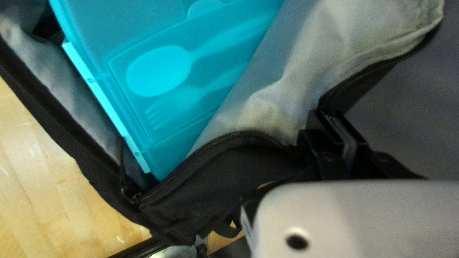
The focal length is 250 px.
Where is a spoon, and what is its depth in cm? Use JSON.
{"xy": [158, 71], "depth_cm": 19.3}
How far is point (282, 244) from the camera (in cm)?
6.8
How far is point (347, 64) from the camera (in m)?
0.140
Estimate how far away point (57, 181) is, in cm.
29.8
